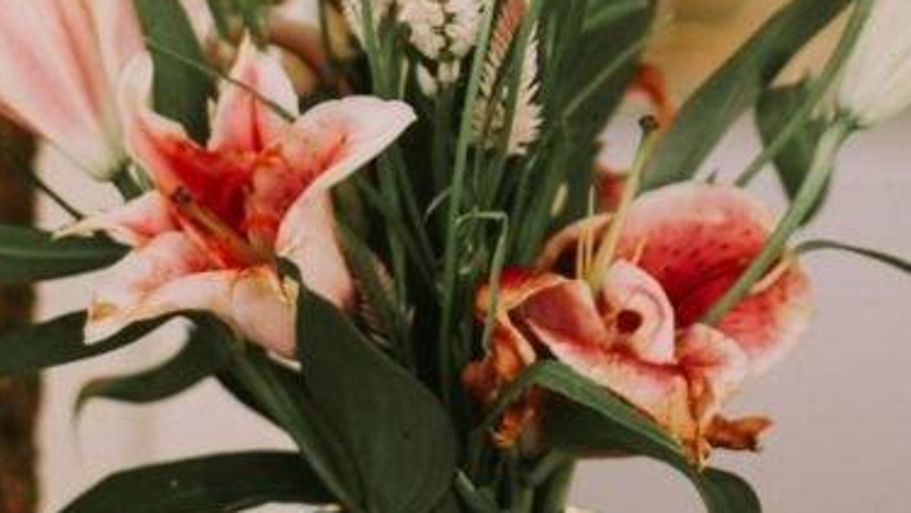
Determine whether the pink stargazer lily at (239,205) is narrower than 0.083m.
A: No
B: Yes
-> A: No
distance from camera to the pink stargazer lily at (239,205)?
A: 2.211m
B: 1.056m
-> B: 1.056m
